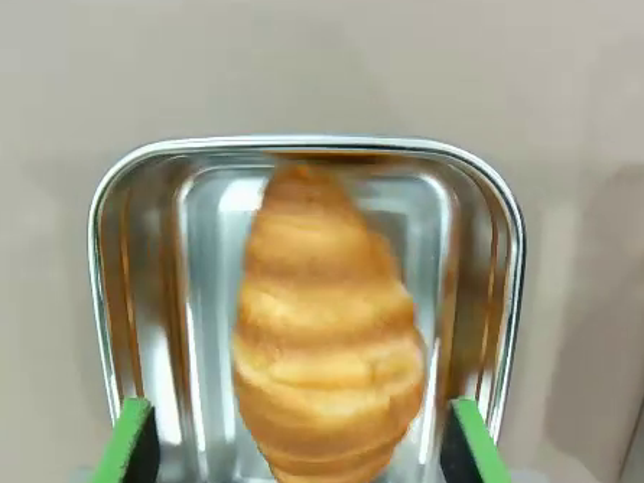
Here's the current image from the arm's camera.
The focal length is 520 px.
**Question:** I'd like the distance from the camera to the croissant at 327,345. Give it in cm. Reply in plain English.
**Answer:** The croissant at 327,345 sits 15.0cm from the camera.

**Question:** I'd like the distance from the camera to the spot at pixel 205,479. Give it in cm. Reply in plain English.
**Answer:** The spot at pixel 205,479 sits 22.1cm from the camera.

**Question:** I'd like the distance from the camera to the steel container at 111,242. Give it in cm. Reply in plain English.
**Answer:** The steel container at 111,242 sits 15.1cm from the camera.

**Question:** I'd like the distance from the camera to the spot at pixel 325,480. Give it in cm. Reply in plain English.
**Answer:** The spot at pixel 325,480 sits 16.4cm from the camera.

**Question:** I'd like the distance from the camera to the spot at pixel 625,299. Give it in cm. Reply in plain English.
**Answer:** The spot at pixel 625,299 sits 19.3cm from the camera.

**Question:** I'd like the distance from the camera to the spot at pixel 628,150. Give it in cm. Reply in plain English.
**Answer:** The spot at pixel 628,150 sits 18.0cm from the camera.

